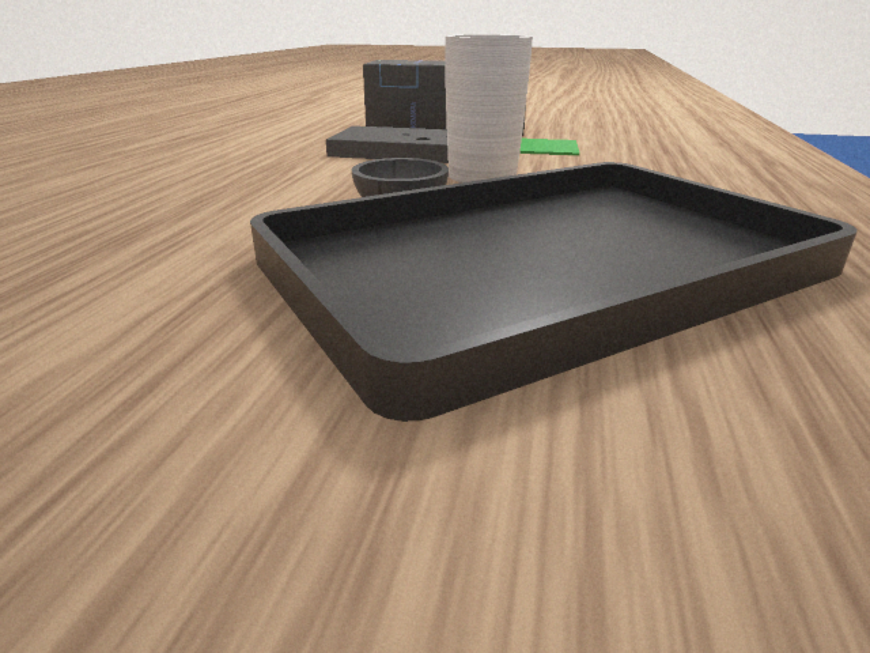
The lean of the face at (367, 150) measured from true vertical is 0 degrees.
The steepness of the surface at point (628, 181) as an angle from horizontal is 89 degrees.
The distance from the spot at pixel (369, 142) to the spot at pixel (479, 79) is 4.3 in.
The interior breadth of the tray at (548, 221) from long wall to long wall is 4.9 in.
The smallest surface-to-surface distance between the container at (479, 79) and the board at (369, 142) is 0.3 in.
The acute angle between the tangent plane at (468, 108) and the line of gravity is 3 degrees.
